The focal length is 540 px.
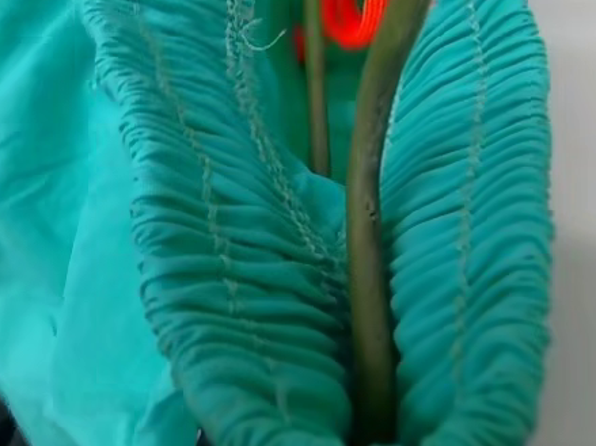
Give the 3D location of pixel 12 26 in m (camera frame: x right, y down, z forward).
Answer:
(-0.083, -0.057, 0.146)

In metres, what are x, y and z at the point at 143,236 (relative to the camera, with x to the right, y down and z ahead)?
(-0.023, 0.002, 0.079)

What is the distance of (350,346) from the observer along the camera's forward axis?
82mm

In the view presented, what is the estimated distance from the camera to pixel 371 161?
0.273 ft

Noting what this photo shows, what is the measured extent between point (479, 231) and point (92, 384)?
7.7 cm

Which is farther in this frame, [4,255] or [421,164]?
[4,255]

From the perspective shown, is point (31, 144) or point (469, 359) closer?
point (469, 359)

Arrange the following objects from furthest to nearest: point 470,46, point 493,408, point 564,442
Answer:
point 564,442
point 470,46
point 493,408

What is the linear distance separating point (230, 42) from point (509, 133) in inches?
2.19

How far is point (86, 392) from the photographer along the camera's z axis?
10.3cm

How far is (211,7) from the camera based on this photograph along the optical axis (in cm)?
10.5

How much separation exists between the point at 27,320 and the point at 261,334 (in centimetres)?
7.2

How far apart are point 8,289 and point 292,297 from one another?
0.266 ft

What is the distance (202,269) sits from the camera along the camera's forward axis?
0.08 metres

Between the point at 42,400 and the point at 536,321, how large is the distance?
99 millimetres

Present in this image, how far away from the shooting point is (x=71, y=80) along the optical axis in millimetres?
135

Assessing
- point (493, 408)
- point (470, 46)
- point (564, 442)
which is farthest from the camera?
point (564, 442)

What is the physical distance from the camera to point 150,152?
81 millimetres

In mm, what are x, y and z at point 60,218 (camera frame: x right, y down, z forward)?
(-58, -1, 126)

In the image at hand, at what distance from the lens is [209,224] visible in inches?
3.22

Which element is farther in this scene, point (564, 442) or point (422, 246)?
point (564, 442)

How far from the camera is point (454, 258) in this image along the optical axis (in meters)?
0.08
